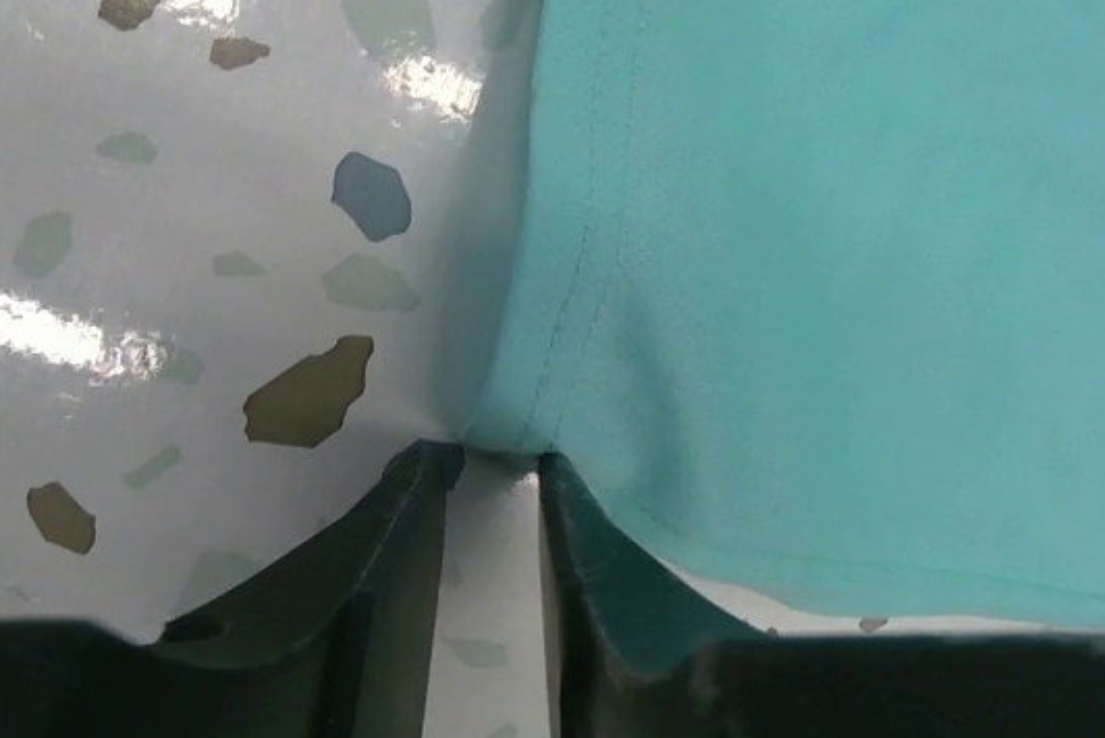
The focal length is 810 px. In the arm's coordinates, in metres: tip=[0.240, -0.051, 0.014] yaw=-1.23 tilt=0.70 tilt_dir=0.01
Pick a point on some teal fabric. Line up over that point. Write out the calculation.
Teal fabric: pixel (846, 321)
Going straight down, the gripper lands at: (481, 458)
Offset right in the picture ~ 0.079 m
Offset up in the picture ~ 0.023 m
Picture right, in the arm's axes = (cos(yaw), sin(yaw)) = (cos(-1.23), sin(-1.23)) = (0.334, -0.942)
Picture up, in the arm's axes = (-sin(yaw), cos(yaw)) = (0.942, 0.334)
Move = offset right * picture right + offset up * picture up = 0.079 * (0.334, -0.942) + 0.023 * (0.942, 0.334) = (0.048, -0.067) m
Target = tip + move = (0.240, -0.051) + (0.048, -0.067) = (0.288, -0.118) m
Distance to move = sqrt(0.048**2 + (-0.067)**2) = 0.082 m
Already lined up (within 0.02 m)? 0.082 >= 0.02, so no
